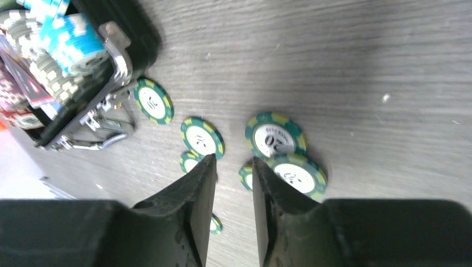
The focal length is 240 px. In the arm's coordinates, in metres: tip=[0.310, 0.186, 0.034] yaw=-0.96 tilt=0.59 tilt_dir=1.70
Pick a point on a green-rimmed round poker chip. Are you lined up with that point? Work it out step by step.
Green-rimmed round poker chip: at (246, 169)
Where the gripper would land: (248, 144)
Gap right in the picture ≈ 0.000 m
Gap up in the picture ≈ -0.024 m
Picture right, in the arm's axes = (cos(yaw), sin(yaw)) = (cos(-0.96), sin(-0.96)) = (0.574, -0.819)
Picture up, in the arm's axes = (-sin(yaw), cos(yaw)) = (0.819, 0.574)
Move = gap right * picture right + gap up * picture up = 0.000 * (0.574, -0.819) + (-0.024) * (0.819, 0.574) = (-0.020, -0.014) m
Target = tip + move = (0.310, 0.186) + (-0.020, -0.014) = (0.290, 0.172) m
Length of the move = sqrt((-0.020)^2 + (-0.014)^2) = 0.024 m
Lined up (within 0.02 m)? 0.024 >= 0.02, so no
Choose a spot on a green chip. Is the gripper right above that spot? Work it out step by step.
Green chip: at (276, 137)
Where the gripper would land: (248, 144)
Gap right in the picture ≈ 0.020 m
Gap up in the picture ≈ 0.014 m
Picture right, in the arm's axes = (cos(yaw), sin(yaw)) = (cos(-0.96), sin(-0.96)) = (0.574, -0.819)
Picture up, in the arm's axes = (-sin(yaw), cos(yaw)) = (0.819, 0.574)
Move = gap right * picture right + gap up * picture up = 0.020 * (0.574, -0.819) + 0.014 * (0.819, 0.574) = (0.023, -0.008) m
Target = tip + move = (0.310, 0.186) + (0.023, -0.008) = (0.333, 0.178) m
Length of the move = sqrt(0.023^2 + (-0.008)^2) = 0.024 m
Lined up (within 0.02 m)? 0.024 >= 0.02, so no
